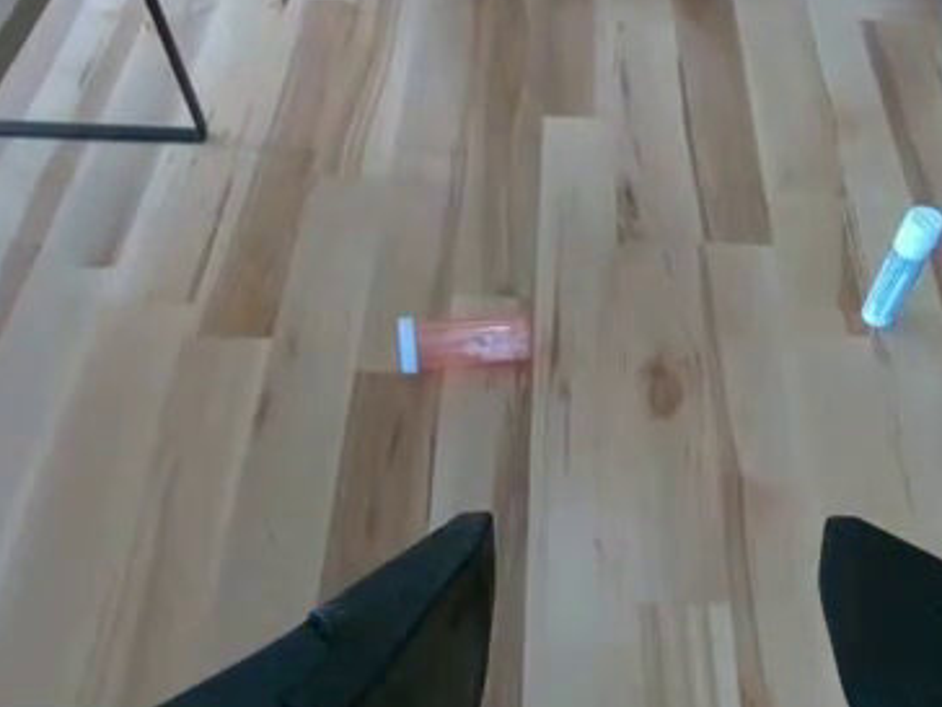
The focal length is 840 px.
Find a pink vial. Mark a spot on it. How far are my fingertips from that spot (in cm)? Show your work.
Where the fingertips would meet: at (675, 557), depth: about 11.0 cm
Pink vial: at (441, 343), depth: about 42.7 cm
Ahead = object depth - fingertip depth = 42.7 - 11.0 = 31.7 cm
Right of the fingertips: about -9.0 cm
Down from the fingertips: about -5.4 cm
Total distance = sqrt(ahead^2 + right^2 + down^2) = sqrt(31.7^2 + (-9.0)^2 + (-5.4)^2) = 33.4 cm
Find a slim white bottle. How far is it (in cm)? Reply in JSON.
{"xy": [917, 236], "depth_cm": 39.6}
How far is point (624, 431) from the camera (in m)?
0.407
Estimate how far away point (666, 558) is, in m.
0.374
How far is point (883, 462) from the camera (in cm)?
40.5
